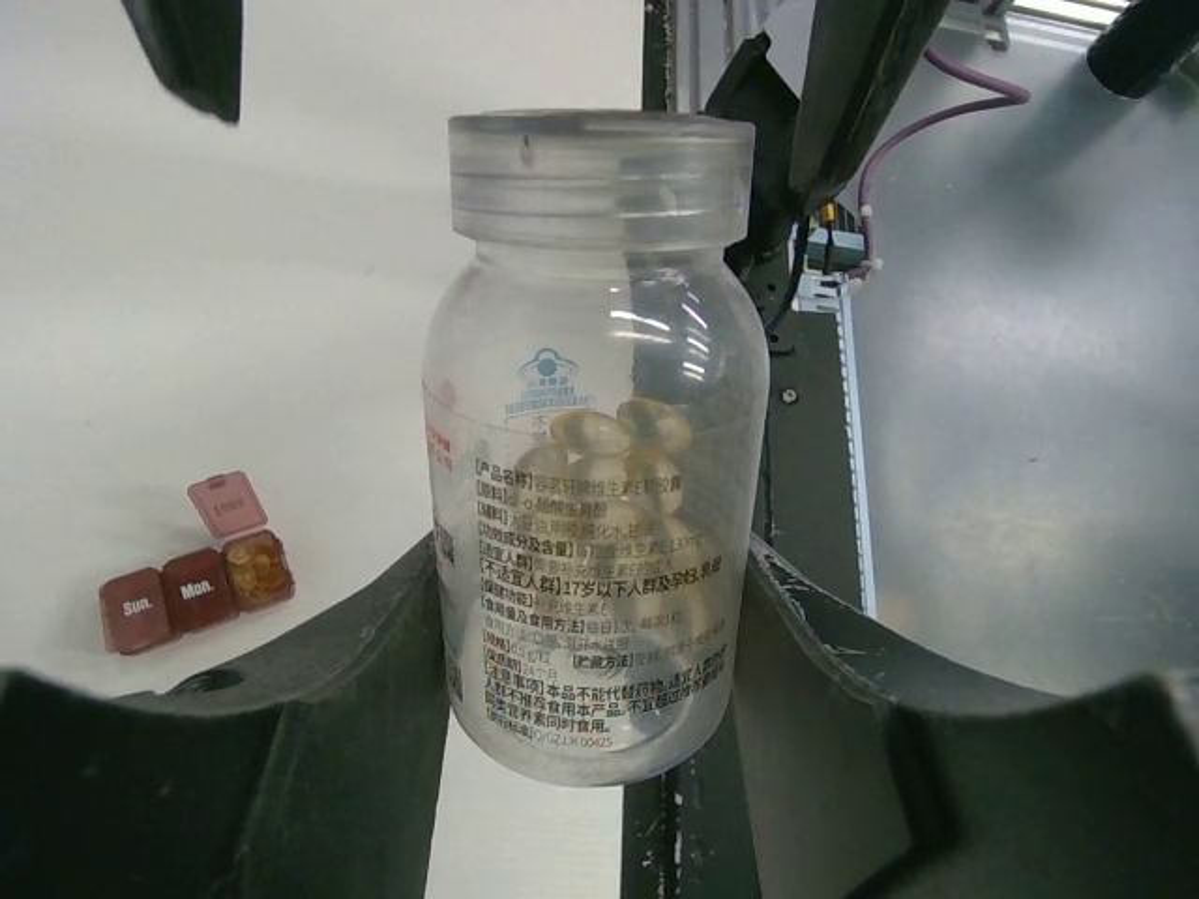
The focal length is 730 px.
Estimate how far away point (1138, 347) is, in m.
0.56
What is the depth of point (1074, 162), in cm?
62.1
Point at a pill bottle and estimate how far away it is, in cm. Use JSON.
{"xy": [596, 373], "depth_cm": 9.0}
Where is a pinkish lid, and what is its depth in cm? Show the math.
Position in the image: (231, 510)
Edges: (202, 518), (254, 492)
Apparent size = √((254 - 202)² + (518 - 492)²) = 58 px
Physical size ≈ 2.8 cm
Depth = focal length · physical size / apparent size = 730 · 2.8 / 58 = 35.2 cm
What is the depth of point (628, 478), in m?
0.09
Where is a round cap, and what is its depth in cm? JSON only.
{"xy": [581, 178], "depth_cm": 8.3}
